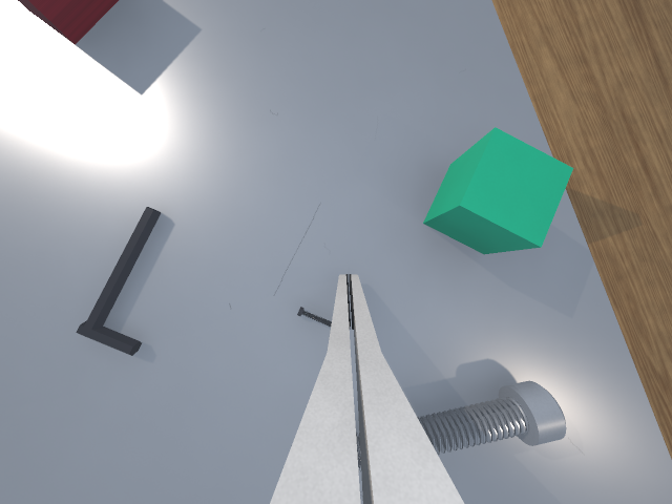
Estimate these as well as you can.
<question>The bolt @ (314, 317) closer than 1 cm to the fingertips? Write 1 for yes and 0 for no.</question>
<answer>0</answer>
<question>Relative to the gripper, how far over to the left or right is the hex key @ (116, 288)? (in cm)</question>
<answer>11.0 cm left, roughly.</answer>
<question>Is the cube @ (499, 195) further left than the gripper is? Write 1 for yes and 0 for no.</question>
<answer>0</answer>
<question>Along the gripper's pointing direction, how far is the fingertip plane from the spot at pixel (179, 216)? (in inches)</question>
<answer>Roughly 0.6 in.</answer>
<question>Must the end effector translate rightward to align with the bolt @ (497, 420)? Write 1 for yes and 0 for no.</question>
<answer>1</answer>
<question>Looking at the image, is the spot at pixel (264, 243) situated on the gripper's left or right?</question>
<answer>Left, that's it.</answer>
